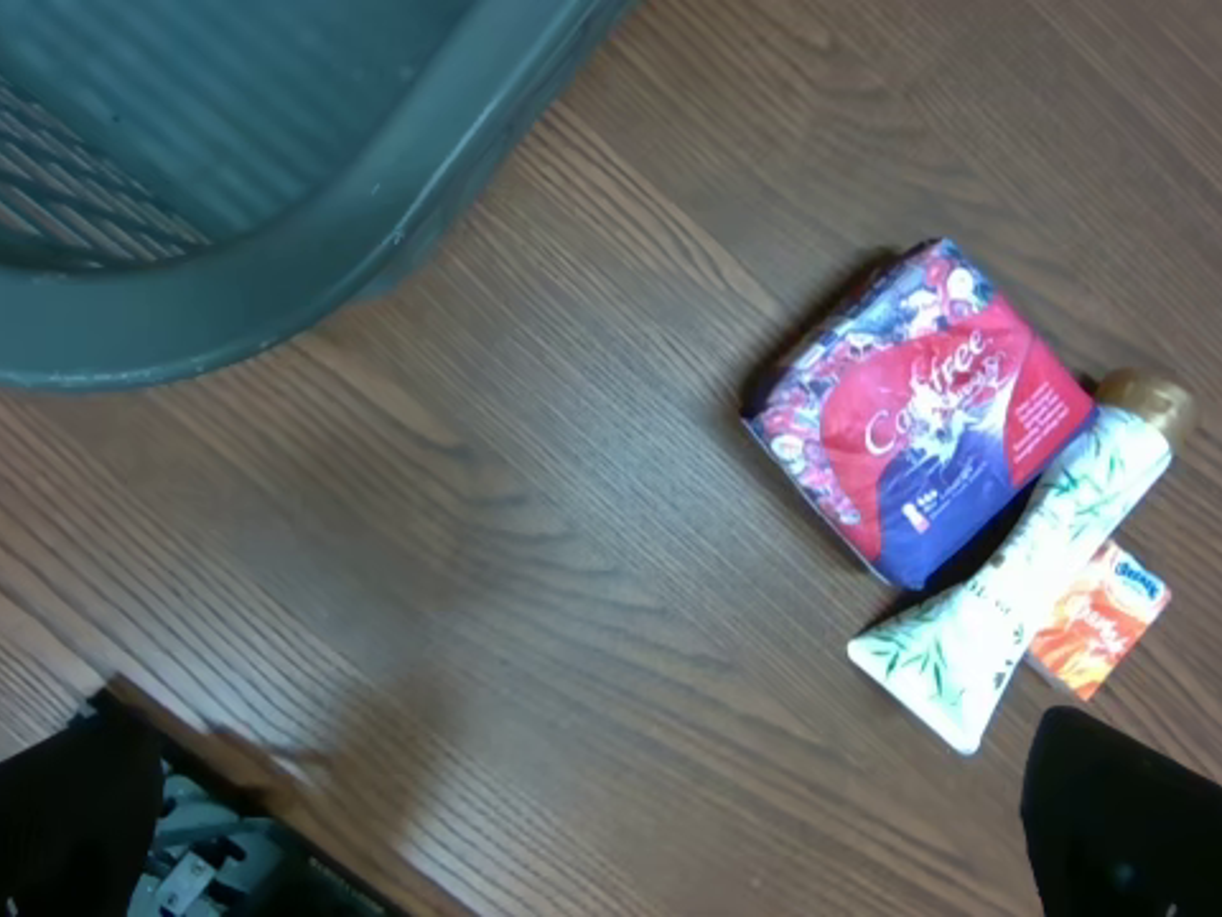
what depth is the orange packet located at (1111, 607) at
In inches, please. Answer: About 16.7 in.
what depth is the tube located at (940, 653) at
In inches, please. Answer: About 15.9 in.
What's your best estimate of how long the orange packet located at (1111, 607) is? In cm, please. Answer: About 7.5 cm.
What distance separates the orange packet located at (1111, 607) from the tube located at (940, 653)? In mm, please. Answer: About 103 mm.
